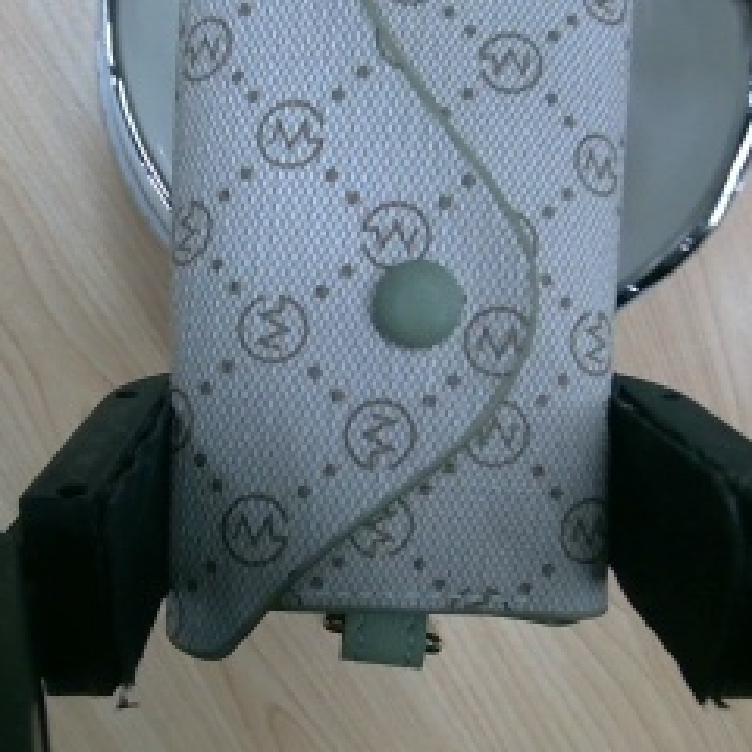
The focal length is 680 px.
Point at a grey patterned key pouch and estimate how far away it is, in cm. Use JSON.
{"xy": [399, 126], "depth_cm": 7.3}
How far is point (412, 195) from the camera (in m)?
0.073
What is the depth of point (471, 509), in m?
0.075
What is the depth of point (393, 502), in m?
0.074
